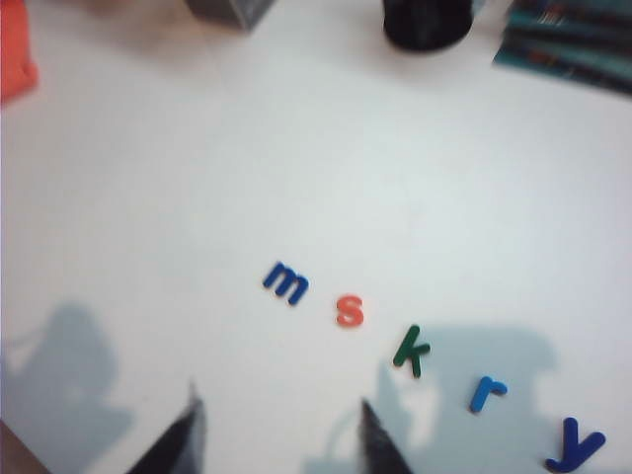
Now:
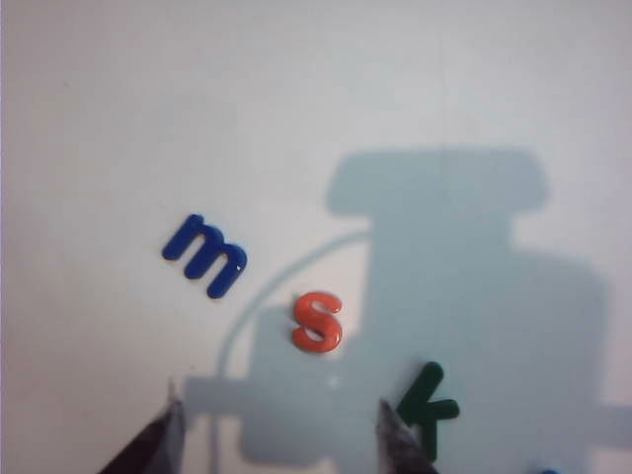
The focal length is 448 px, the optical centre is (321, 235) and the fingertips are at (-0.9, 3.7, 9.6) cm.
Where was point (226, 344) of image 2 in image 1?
[299, 328]
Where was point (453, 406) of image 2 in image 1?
[427, 345]
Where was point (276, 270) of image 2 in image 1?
[325, 286]
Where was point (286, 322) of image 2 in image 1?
[332, 313]
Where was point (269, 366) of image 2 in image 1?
[323, 337]
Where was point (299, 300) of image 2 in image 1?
[338, 300]
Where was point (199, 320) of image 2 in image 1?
[283, 318]
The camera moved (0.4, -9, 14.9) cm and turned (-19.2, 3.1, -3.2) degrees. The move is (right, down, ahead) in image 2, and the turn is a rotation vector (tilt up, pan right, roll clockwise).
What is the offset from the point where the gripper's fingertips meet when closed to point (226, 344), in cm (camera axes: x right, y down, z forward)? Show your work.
Same point in image 1: (299, 328)
Lens distortion: small
With the camera's turn undone = (299, 328) rotated by (19.2, -3.1, 3.2) degrees = (274, 174)
Shift in y = 174 − 344 = -170 px
Pixels from centre = 174 − 235 = -61 px
Depth = (focal length × move down − pixels from centre × move ahead) ÷ shift = (448 × (-9) − (-61) × 14.9) ÷ (-170) = (-4032 − (-908.9)) ÷ (-170) = -3123.1 ÷ (-170) = 18.4 cm
Right of the camera = (x − centre x) × depth ÷ focal length = (226 − 321) × 18.4 ÷ 448 = -3.9 cm
Down from the camera = (y − centre y) × depth ÷ focal length = (344 − 235) × 18.4 ÷ 448 = 4.5 cm
Offset = (right, down, depth) − fingertips = (-3.9, 4.5, 18.4) − (-0.9, 3.7, 9.6) = (-3.0, 0.8, 8.8) cm
If I closed now, would that point be between the fingertips? no
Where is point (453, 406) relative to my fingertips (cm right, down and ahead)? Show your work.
Same point in image 1: (427, 345)
Lens distortion: small
With the camera's turn undone = (427, 345) rotated by (19.2, -3.1, 3.2) degrees = (397, 197)
Shift in y = 197 − 406 = -209 px
Pixels from centre = 197 − 235 = -38 px
Depth = (focal length × move down − pixels from centre × move ahead) ÷ shift = (448 × (-9) − (-38) × 14.9) ÷ (-209) = (-4032 − (-566.2)) ÷ (-209) = -3465.8 ÷ (-209) = 16.6 cm
Right of the camera = (x − centre x) × depth ÷ focal length = (453 − 321) × 16.6 ÷ 448 = 4.9 cm
Down from the camera = (y − centre y) × depth ÷ focal length = (406 − 235) × 16.6 ÷ 448 = 6.3 cm
Offset = (right, down, depth) − fingertips = (4.9, 6.3, 16.6) − (-0.9, 3.7, 9.6) = (5.8, 2.6, 7.0) cm
If I closed now, would that point be between the fingertips? no
